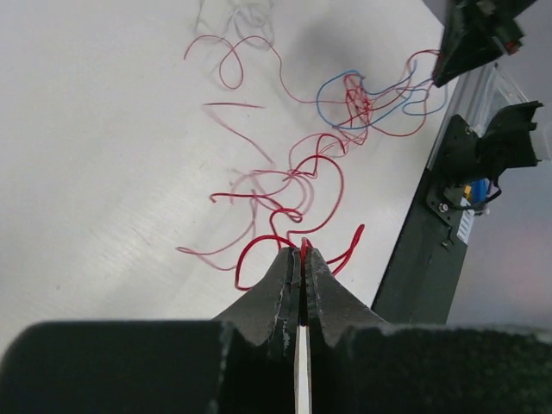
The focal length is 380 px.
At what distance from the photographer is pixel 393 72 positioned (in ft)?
1.877

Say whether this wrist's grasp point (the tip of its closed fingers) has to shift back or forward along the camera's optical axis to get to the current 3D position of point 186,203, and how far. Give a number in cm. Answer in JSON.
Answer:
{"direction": "forward", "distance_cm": 24.0}

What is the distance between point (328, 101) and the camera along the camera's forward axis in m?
0.500

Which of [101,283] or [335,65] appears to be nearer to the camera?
[101,283]

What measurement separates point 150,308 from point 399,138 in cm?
41.4

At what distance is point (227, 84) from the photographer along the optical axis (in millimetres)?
436

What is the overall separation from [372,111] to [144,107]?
1.027 ft

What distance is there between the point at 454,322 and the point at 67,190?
0.525 meters

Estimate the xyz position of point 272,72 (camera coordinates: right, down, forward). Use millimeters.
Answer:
(-3, -169, 468)

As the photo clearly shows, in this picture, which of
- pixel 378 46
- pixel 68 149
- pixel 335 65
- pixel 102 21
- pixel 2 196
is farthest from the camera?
pixel 378 46

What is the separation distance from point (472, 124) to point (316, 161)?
356mm

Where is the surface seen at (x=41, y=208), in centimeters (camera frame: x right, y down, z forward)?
(-20.0, 0.1, 33.3)

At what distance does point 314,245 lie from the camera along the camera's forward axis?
448 mm

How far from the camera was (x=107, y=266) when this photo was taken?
347mm

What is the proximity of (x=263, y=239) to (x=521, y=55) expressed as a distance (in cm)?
65.9

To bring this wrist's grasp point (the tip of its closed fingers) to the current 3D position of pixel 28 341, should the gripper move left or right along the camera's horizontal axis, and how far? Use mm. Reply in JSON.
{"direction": "left", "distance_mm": 32}

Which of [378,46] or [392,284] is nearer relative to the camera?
[392,284]

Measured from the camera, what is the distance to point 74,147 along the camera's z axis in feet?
1.158

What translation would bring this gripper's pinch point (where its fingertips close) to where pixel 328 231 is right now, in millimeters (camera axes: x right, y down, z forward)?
(54, 11, 312)

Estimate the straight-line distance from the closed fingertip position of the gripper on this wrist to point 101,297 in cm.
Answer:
26.0

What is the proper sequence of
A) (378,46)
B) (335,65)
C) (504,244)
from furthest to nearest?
1. (504,244)
2. (378,46)
3. (335,65)

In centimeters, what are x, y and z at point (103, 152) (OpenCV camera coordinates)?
(-16.2, -5.2, 36.3)

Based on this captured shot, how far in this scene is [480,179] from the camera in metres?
0.545

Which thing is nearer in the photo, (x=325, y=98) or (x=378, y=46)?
(x=325, y=98)

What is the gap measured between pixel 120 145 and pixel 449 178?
1.551ft

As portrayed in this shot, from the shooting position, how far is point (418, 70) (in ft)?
1.978

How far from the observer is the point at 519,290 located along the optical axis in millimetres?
624
